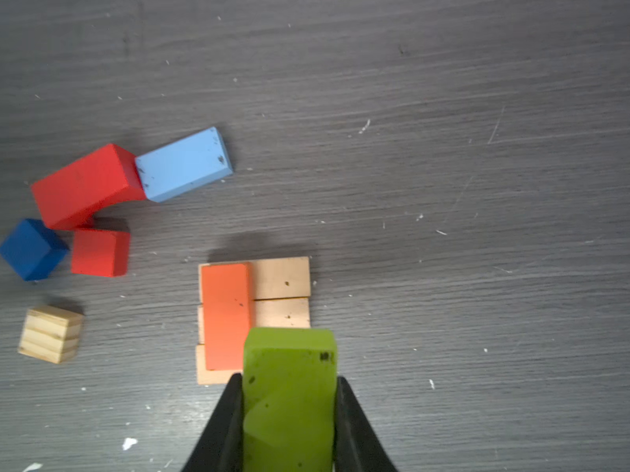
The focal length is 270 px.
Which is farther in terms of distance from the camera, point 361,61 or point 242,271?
point 361,61

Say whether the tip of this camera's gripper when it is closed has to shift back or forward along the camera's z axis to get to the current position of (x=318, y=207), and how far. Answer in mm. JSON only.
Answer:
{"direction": "forward", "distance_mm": 94}

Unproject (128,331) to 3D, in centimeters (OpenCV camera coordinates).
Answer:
(-13.8, 6.6, 18.7)

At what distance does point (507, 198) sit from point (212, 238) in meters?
0.21

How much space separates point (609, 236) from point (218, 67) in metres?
0.29

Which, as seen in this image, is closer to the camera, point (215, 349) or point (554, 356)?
point (215, 349)

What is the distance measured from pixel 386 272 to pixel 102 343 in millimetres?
213

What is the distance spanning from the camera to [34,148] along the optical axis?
193mm

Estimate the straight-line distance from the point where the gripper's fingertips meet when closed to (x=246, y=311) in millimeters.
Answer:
73

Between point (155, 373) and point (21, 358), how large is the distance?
108mm

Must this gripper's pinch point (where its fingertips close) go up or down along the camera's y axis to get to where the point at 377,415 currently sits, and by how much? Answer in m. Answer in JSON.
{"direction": "down", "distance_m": 0.064}

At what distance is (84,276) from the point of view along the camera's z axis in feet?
0.62

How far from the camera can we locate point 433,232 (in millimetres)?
187

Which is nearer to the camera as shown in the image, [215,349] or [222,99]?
[215,349]

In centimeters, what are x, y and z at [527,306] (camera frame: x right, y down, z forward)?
(14.0, 4.4, 18.4)

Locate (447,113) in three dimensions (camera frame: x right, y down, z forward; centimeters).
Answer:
(9.1, -7.9, 18.9)

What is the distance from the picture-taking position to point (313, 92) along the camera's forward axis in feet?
0.63

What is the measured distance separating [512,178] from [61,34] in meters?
0.35

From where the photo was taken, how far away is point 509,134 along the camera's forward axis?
0.618ft

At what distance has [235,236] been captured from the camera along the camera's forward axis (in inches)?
7.42

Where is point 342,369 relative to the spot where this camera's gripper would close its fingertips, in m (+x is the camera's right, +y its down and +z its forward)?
(0.025, 0.036, 0.090)

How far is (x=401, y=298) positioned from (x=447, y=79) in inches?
5.76

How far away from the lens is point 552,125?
188 millimetres

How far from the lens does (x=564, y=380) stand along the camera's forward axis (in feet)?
0.60

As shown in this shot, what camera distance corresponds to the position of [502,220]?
186mm
